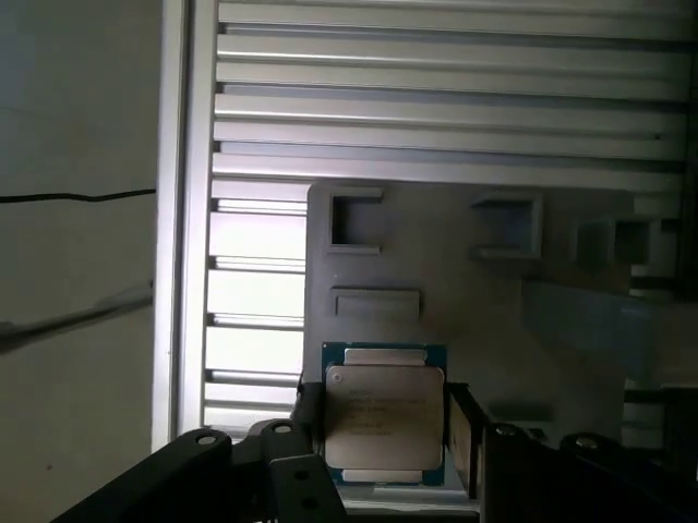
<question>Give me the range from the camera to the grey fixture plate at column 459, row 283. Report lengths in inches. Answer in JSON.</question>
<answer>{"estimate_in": 11}</answer>
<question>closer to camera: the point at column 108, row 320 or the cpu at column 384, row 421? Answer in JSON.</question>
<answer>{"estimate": "cpu at column 384, row 421"}</answer>
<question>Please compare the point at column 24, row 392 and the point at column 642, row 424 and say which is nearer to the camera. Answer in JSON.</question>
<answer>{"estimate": "point at column 642, row 424"}</answer>
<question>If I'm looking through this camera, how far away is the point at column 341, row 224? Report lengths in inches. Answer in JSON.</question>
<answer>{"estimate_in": 11}</answer>
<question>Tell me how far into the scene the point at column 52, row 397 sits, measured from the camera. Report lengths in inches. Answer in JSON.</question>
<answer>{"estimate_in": 45}</answer>
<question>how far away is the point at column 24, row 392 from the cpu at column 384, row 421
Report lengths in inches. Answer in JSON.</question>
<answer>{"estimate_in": 54}</answer>
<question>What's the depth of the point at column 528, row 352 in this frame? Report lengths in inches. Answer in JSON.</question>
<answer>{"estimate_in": 11}</answer>
